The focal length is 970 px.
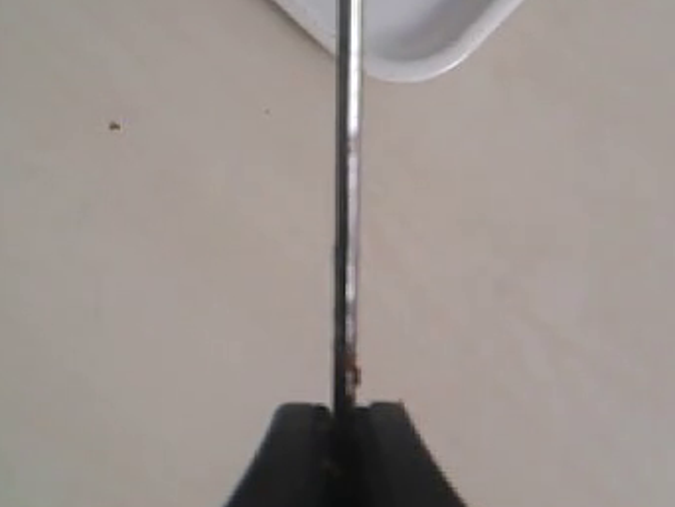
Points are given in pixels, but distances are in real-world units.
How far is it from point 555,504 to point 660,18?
162mm

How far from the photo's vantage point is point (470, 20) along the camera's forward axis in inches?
12.41

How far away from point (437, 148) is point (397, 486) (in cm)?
23.3

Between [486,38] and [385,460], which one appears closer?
[385,460]

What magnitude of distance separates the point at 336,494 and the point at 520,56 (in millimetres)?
242

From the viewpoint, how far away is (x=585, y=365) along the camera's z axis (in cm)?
31.6

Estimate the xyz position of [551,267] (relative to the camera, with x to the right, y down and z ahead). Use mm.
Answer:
(70, 4, 318)

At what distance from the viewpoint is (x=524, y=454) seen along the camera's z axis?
0.315 meters

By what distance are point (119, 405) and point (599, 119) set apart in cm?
18.2

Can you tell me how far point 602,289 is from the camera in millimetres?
317

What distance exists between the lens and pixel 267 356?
0.318 meters

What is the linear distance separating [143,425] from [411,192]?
0.378 ft

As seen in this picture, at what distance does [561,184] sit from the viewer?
31.9cm

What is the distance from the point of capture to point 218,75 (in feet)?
1.055

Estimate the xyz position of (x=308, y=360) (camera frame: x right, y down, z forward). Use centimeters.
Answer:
(-0.9, 3.5, 31.7)

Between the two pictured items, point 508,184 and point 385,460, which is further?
point 508,184

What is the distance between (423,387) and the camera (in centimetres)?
31.7

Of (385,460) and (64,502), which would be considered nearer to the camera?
(385,460)

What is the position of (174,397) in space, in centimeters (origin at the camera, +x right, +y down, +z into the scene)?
(-5.3, 4.7, 31.7)

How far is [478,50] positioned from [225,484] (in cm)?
16.4

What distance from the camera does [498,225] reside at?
31.8 centimetres
